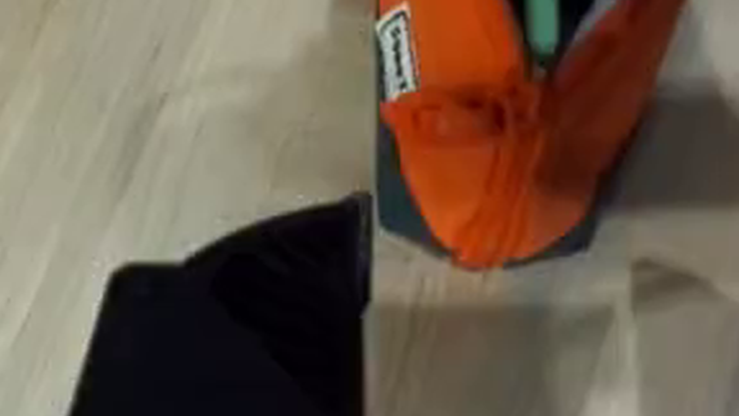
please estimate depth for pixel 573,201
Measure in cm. Approximately 30.0 cm
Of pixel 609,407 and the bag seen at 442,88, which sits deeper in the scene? Pixel 609,407
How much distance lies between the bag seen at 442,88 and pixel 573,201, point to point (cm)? Approximately 5.9 cm
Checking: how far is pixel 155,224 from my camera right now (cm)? Approximately 34.4 cm
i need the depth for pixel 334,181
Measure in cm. Approximately 34.7 cm
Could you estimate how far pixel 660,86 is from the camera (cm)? Approximately 35.4 cm
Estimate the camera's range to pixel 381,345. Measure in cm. Approximately 33.4 cm
